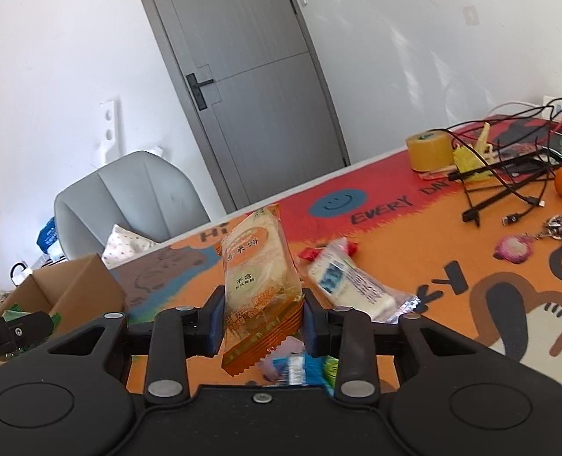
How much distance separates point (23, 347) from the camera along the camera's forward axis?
124mm

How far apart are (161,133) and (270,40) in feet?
2.851

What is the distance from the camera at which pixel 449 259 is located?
310 mm

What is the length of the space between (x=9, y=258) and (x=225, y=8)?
2.352 m

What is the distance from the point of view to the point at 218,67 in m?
1.735

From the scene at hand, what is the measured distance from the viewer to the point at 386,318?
253mm

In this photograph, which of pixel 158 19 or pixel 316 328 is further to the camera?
pixel 158 19

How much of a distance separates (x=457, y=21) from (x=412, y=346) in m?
0.953

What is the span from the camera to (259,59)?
1769mm

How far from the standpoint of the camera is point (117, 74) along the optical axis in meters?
1.610

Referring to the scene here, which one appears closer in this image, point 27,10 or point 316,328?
point 316,328

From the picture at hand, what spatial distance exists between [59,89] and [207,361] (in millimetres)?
2043

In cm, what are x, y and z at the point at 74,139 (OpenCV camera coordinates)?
(-127.7, -54.5, 168.9)

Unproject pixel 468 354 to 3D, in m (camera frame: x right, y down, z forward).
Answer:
(0.049, 0.033, 0.070)

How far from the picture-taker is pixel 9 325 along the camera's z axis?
0.118m

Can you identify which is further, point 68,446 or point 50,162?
point 50,162

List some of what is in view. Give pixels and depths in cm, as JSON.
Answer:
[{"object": "upright orange-and-white biscuit packet", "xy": [257, 260], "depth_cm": 13.9}, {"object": "box", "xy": [77, 286], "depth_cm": 31.9}, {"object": "white-and-blue packet", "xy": [348, 281], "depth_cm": 28.8}, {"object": "yellow tape roll", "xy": [426, 150], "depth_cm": 48.6}]

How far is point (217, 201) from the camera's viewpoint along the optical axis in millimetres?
2051
